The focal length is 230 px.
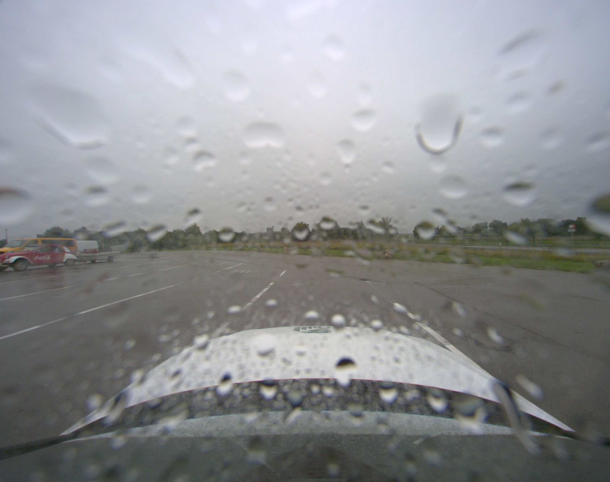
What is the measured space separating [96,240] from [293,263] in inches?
1961

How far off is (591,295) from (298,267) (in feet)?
34.7

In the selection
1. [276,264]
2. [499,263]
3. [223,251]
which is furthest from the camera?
[223,251]

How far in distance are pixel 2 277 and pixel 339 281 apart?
18281mm

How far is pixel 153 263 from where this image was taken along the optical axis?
16.9 meters

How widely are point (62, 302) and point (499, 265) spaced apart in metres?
16.0

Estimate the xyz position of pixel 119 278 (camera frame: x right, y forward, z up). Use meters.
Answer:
(-8.22, 9.88, -1.65)

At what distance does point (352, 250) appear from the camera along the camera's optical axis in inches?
804

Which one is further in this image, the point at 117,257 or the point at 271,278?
the point at 117,257

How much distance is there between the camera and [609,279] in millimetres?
6918

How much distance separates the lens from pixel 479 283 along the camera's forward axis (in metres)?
7.25

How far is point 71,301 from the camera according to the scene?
19.6ft

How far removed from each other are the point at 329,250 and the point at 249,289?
48.7 ft

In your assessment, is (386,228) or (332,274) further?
(386,228)

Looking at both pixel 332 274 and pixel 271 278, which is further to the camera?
pixel 332 274

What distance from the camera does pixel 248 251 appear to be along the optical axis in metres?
29.1

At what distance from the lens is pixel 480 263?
1148 cm

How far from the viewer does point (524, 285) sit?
6675 millimetres

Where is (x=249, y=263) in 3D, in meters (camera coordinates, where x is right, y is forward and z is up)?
(-4.24, 16.31, -1.65)

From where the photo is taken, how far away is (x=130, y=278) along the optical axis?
32.4 ft

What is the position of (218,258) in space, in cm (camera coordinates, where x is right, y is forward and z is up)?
(-825, 2072, -170)

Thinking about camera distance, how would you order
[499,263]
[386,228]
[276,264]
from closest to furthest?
[499,263]
[276,264]
[386,228]

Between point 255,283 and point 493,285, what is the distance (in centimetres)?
784
